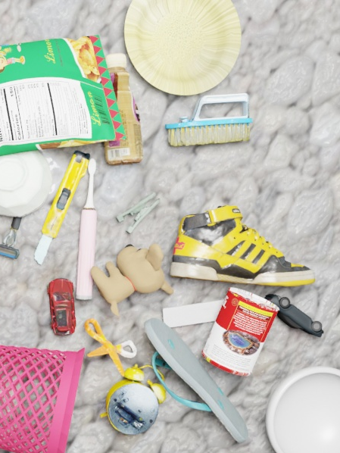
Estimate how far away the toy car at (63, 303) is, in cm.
109.8
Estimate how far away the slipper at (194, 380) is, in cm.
112.3
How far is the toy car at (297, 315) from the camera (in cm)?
115.6
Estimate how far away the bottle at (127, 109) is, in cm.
107.4
